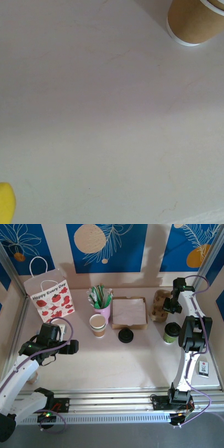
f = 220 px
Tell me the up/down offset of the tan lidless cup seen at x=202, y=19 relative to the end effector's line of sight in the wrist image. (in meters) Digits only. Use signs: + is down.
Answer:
-0.063
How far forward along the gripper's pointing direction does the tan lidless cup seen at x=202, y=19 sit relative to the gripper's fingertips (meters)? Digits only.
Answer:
0.168
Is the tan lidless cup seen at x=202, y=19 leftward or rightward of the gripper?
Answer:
right
